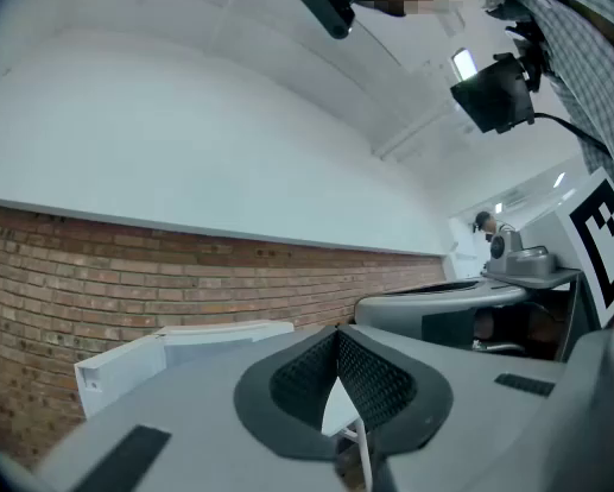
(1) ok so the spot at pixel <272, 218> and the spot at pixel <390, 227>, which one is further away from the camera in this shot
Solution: spot at pixel <390, 227>
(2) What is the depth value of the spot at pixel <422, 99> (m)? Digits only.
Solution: 1.63
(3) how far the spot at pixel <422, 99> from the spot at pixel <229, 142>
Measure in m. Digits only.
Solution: 2.44
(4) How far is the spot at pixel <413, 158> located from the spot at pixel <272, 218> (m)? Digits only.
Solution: 2.94
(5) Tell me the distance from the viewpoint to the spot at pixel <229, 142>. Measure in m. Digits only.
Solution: 1.03
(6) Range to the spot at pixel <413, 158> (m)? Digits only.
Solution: 2.61
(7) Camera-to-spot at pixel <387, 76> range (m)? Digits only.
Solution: 1.43
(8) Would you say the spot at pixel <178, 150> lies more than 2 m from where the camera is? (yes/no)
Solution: No.
